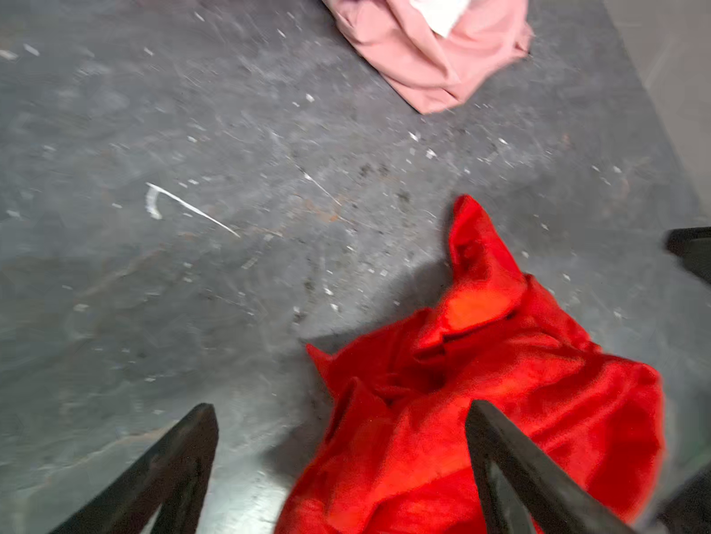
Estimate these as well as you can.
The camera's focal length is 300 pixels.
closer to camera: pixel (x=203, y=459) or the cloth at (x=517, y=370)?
pixel (x=203, y=459)
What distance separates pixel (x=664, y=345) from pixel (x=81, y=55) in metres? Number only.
0.64
